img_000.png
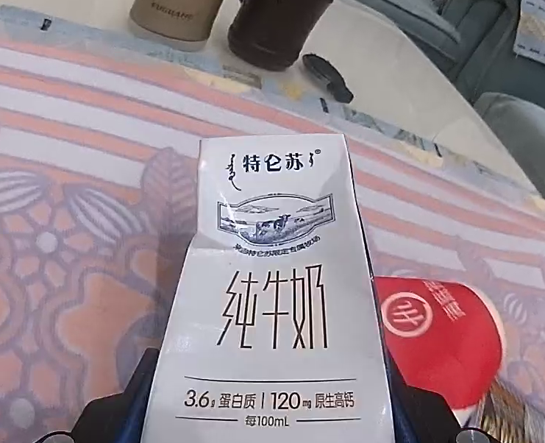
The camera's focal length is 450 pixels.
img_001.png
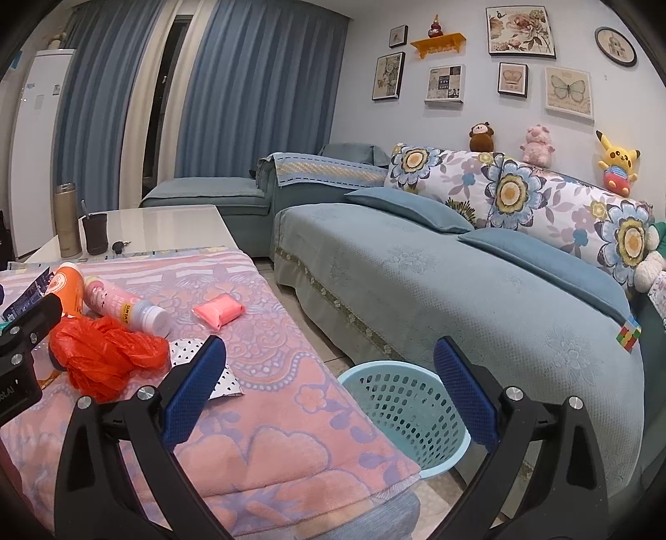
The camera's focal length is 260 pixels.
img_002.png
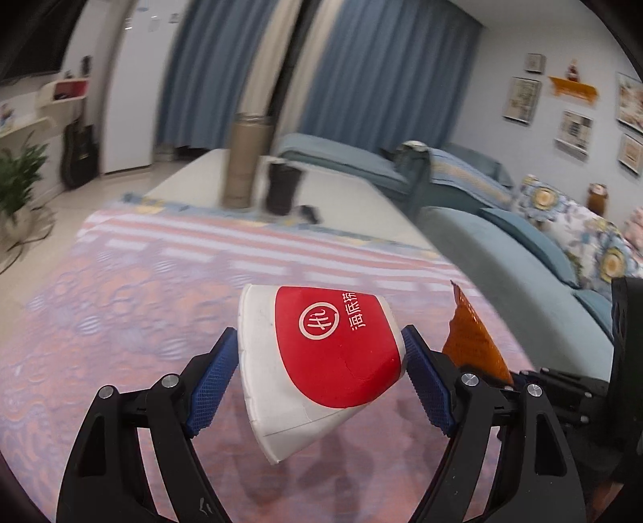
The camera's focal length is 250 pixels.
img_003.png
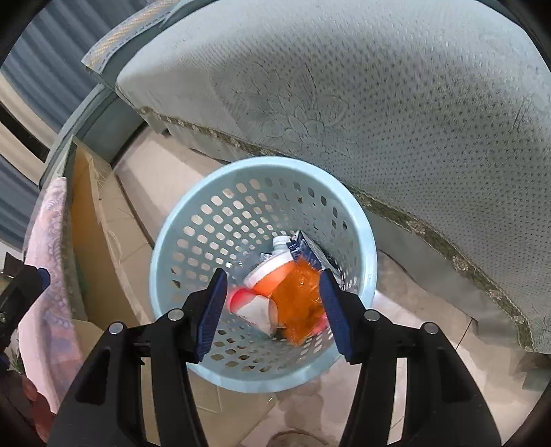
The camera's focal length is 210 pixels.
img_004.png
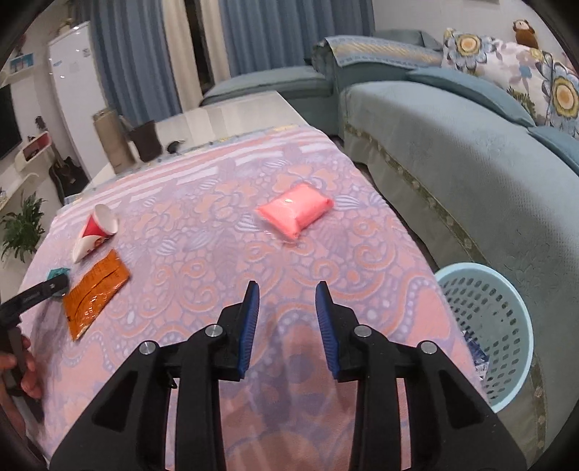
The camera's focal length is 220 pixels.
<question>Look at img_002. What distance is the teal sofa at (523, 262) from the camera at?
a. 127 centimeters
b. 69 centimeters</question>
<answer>b.</answer>
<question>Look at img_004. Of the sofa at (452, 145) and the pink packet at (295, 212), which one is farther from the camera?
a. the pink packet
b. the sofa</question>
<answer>b.</answer>
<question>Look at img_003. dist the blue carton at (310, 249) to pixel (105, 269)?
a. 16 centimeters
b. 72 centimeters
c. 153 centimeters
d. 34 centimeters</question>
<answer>d.</answer>
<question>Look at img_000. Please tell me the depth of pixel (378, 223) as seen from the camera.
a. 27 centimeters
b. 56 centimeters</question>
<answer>a.</answer>
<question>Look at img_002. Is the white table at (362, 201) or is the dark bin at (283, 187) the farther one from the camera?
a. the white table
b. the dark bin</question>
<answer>a.</answer>
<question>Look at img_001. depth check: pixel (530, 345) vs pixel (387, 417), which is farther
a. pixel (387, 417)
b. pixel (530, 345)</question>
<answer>a.</answer>
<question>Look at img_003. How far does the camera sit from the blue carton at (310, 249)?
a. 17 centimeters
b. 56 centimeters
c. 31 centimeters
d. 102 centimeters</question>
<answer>c.</answer>
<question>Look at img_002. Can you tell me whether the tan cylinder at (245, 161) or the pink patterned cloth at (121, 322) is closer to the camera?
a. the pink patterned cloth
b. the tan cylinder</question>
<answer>a.</answer>
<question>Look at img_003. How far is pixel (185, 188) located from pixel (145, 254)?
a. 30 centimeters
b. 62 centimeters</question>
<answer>a.</answer>
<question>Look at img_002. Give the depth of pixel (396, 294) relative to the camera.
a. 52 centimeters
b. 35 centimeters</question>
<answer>b.</answer>
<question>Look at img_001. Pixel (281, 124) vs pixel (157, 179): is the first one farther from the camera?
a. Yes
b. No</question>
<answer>a.</answer>
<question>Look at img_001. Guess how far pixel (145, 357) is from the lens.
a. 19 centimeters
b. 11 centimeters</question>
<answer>a.</answer>
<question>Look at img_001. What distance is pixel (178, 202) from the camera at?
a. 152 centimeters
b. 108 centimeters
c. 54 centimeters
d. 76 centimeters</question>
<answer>b.</answer>
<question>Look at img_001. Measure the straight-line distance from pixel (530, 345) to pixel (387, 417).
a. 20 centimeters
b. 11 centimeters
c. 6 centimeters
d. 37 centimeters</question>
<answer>d.</answer>
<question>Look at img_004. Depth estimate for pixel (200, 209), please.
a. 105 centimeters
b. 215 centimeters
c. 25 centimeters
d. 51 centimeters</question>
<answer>c.</answer>
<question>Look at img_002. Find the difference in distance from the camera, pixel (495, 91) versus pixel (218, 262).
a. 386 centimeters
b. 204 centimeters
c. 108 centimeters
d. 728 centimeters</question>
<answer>c.</answer>
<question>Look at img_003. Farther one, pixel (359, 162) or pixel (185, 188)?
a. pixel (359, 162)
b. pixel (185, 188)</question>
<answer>b.</answer>
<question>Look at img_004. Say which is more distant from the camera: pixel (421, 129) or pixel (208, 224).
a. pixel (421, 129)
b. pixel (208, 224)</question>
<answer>a.</answer>
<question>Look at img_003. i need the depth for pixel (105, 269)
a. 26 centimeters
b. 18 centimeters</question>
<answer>a.</answer>
